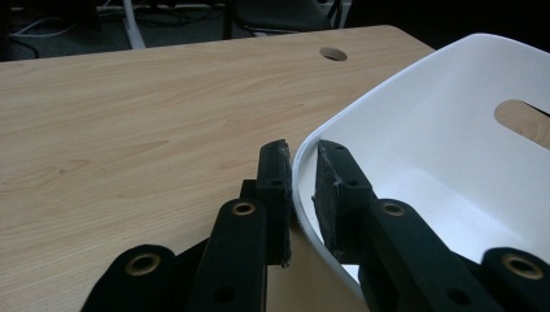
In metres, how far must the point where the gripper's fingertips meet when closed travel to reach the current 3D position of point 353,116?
0.069

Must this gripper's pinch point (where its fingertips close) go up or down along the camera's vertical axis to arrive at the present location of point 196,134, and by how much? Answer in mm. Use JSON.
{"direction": "up", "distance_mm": 31}

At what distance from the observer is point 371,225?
2.72 inches

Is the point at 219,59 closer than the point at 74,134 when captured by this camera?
No

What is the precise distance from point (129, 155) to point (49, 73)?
17.5 cm

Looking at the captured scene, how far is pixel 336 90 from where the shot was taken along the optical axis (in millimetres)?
409

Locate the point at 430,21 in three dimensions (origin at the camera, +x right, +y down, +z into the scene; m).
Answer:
(0.540, -0.469, 0.973)

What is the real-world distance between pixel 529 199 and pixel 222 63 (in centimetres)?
38.4

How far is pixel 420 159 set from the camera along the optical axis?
27.1 centimetres

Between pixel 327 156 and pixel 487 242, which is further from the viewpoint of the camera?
pixel 487 242

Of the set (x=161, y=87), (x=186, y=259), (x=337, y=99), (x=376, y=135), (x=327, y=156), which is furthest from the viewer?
(x=337, y=99)

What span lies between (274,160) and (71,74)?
36.2cm

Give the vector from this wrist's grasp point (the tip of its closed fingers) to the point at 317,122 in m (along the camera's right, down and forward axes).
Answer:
(0.042, -0.049, 0.235)

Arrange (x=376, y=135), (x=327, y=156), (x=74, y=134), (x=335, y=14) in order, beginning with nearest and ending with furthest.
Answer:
1. (x=327, y=156)
2. (x=376, y=135)
3. (x=74, y=134)
4. (x=335, y=14)

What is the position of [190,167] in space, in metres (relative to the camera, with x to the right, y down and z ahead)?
(-0.082, 0.010, 0.271)

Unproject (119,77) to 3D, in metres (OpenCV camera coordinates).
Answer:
(-0.194, -0.099, 0.351)

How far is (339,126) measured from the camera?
6.05 inches

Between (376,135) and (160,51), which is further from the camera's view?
(160,51)

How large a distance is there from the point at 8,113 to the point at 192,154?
0.191 m

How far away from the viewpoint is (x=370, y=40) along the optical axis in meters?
0.561

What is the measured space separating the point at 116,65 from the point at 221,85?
0.456 ft

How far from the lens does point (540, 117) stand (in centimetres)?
44.8

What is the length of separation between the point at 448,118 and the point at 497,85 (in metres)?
0.043

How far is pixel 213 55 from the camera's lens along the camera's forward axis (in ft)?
1.389

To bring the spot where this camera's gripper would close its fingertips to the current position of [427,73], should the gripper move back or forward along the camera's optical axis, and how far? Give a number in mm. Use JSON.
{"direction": "forward", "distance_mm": 98}

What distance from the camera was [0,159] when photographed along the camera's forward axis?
24.5 cm

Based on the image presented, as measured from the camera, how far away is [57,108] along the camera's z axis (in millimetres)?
297
